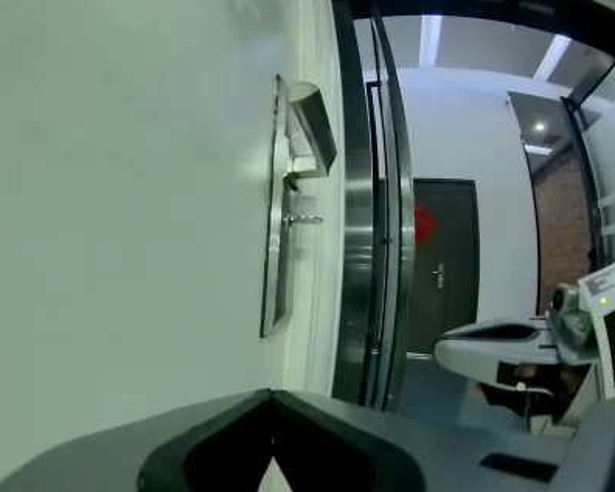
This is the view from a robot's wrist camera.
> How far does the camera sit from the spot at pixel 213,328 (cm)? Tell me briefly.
About 16.2 cm from the camera.
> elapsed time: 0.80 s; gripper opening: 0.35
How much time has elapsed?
The elapsed time is 0.80 s.
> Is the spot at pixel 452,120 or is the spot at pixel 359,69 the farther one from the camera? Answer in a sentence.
My answer is the spot at pixel 452,120.
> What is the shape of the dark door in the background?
A tall rectangle
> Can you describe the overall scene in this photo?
A large pale surface with a metal handle and a key fills the left side, seen close up. To the right, past a metal-edged frame, is a room or hallway with white walls, a dark door bearing a red decoration, and lights on the ceiling. Part of a white and grey device is at the right, and dark gripper parts show along the bottom.
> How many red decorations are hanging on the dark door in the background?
There is one red decoration on the door.
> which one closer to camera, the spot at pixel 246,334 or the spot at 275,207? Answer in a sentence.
The spot at pixel 246,334 is in front.
